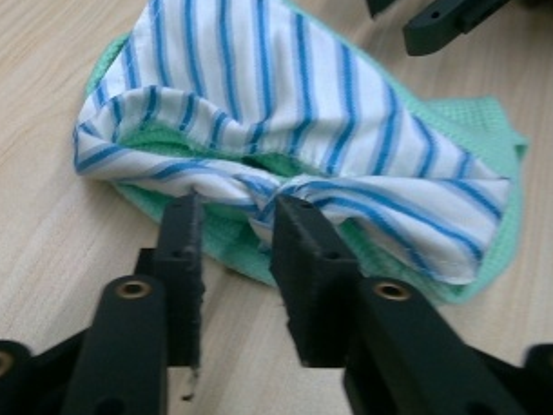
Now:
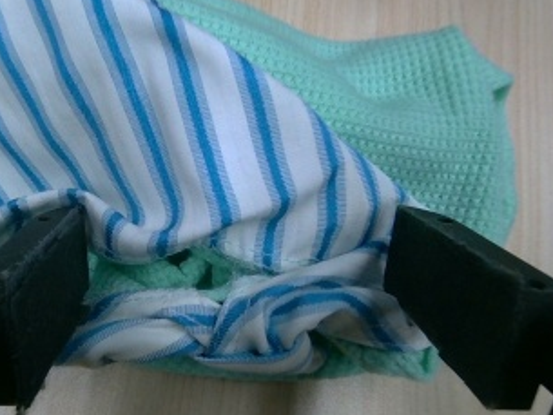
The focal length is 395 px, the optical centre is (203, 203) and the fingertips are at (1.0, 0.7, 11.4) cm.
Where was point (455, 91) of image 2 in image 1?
[490, 135]
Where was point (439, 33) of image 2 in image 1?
[480, 98]
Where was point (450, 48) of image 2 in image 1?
[488, 109]
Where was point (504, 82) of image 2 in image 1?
[524, 143]
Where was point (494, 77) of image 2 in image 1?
[517, 137]
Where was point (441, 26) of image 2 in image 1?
[482, 94]
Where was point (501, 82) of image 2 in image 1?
[521, 142]
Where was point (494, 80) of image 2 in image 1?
[517, 139]
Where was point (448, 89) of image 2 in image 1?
[485, 133]
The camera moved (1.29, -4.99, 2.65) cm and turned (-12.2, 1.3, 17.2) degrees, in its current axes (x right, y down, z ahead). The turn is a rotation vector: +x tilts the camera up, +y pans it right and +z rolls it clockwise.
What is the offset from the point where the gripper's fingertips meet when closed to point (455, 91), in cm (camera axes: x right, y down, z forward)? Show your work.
Same point in image 1: (490, 135)
Lens distortion: small
Without the rotation = (490, 135) rotated by (12.2, -1.3, -17.2) degrees = (453, -42)
Shift in y = -42 - 91 = -133 px
Pixels from centre = -42 - 203 = -245 px
Depth = (focal length · move down - pixels from centre · move ahead) / shift = (395 · (-4.99) - (-245) · 2.65) / (-133) = (-1971.05 - (-649.25)) / (-133) = -1321.8 / (-133) = 9.9 cm
Right of the camera = (x - centre x) · depth / focal length = (455 - 203) · 9.9 / 395 = 6.3 cm
Down from the camera = (y - centre y) · depth / focal length = (91 - 203) · 9.9 / 395 = -2.8 cm
Offset = (right, down, depth) - fingertips = (6.3, -2.8, 9.9) - (1.0, 0.7, 11.4) = (5.3, -3.5, -1.5) cm
Would closing now pinch that exact spot? no
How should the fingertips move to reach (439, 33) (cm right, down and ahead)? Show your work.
Same point in image 1: (480, 98)
Lens distortion: small
Without the rotation = (480, 98) rotated by (12.2, -1.3, -17.2) degrees = (436, -82)
Shift in y = -82 - 33 = -115 px
Pixels from centre = -82 - 203 = -285 px
Depth = (focal length · move down - pixels from centre · move ahead) / shift = (395 · (-4.99) - (-285) · 2.65) / (-115) = (-1971.05 - (-755.25)) / (-115) = -1215.8 / (-115) = 10.6 cm
Right of the camera = (x - centre x) · depth / focal length = (439 - 203) · 10.6 / 395 = 6.3 cm
Down from the camera = (y - centre y) · depth / focal length = (33 - 203) · 10.6 / 395 = -4.6 cm
Offset = (right, down, depth) - fingertips = (6.3, -4.6, 10.6) - (1.0, 0.7, 11.4) = (5.3, -5.3, -0.8) cm
Would closing now pinch that exact spot? no
